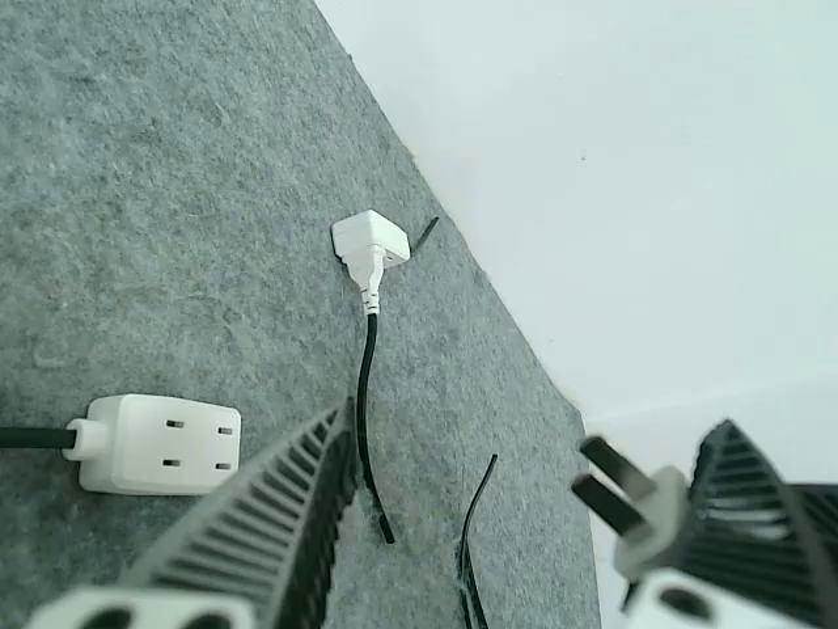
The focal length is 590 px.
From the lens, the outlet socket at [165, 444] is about 18 centimetres away.
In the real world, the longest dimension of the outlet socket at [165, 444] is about 5 centimetres.
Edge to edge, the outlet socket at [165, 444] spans 3 centimetres.
